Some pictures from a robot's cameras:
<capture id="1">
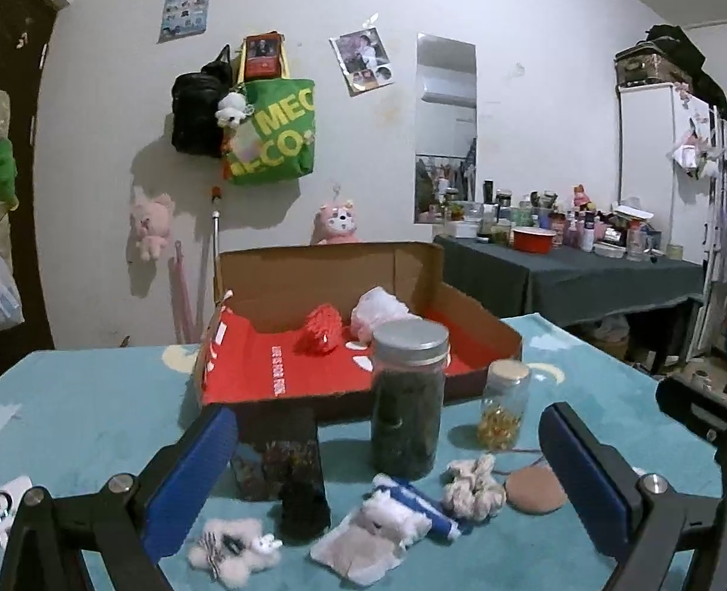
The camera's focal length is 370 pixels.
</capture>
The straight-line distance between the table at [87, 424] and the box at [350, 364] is thirty-four centimetres.
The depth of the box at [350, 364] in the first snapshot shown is forty-seven centimetres.
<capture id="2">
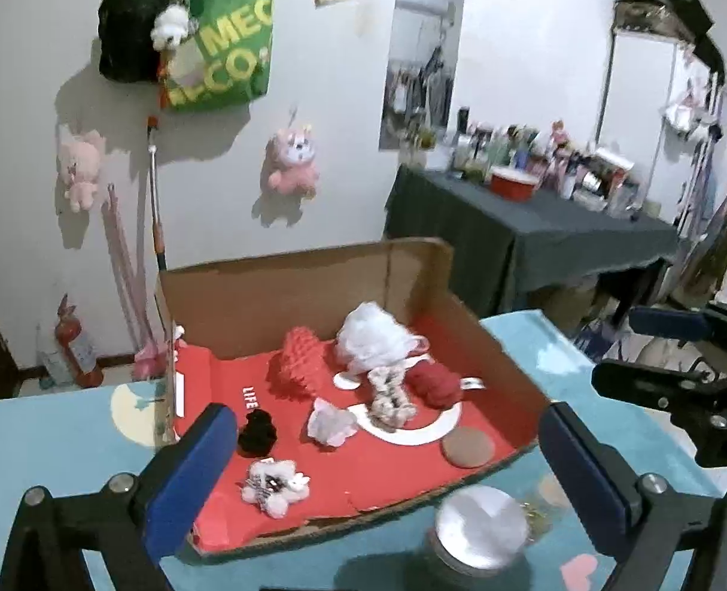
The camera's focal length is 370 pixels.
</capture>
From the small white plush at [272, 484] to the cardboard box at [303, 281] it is twenty-three centimetres.
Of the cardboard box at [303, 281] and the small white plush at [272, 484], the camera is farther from the cardboard box.
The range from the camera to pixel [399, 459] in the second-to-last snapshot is twenty-seven centimetres.
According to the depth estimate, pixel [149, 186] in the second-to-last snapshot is one hundred twenty-four centimetres from the camera.
